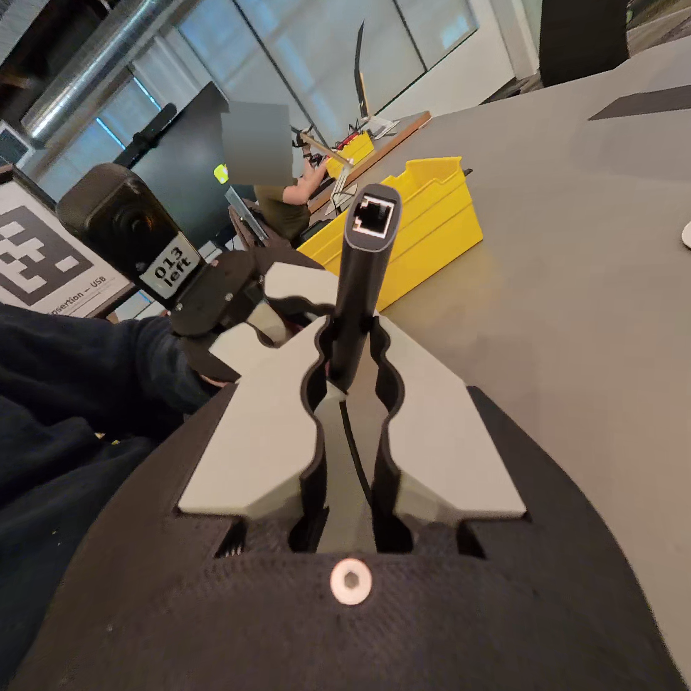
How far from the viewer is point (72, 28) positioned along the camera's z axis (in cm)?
358.4

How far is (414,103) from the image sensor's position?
441.7 centimetres

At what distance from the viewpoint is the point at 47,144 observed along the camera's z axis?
393.5 centimetres

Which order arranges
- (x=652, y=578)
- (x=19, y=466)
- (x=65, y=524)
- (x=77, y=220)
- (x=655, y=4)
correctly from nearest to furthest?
(x=652, y=578) < (x=77, y=220) < (x=65, y=524) < (x=19, y=466) < (x=655, y=4)

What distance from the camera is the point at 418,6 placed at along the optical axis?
402.9 cm

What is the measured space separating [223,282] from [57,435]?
9.80 inches

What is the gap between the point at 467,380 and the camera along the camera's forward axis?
0.271m

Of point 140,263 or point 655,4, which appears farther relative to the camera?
point 655,4

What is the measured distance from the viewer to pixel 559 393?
214mm

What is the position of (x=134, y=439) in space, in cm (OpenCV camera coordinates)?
(-23.7, 10.7, 38.1)

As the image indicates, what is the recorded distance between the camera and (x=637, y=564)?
0.137m

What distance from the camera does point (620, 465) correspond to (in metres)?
0.166

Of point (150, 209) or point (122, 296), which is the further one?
point (122, 296)

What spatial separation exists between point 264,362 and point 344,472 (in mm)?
206

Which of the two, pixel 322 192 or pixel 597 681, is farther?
pixel 322 192

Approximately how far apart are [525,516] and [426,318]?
32.6 centimetres

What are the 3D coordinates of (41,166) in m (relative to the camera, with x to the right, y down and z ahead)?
(-3.690, -2.165, 4.197)

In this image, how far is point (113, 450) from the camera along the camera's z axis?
0.355 m

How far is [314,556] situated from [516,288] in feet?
1.070

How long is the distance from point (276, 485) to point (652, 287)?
28.7 cm

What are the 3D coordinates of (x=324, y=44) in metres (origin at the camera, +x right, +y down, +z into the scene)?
(-0.244, -3.646, 4.159)

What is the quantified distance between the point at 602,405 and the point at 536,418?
0.117ft

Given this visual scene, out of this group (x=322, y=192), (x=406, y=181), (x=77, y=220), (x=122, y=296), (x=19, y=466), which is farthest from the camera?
(x=322, y=192)
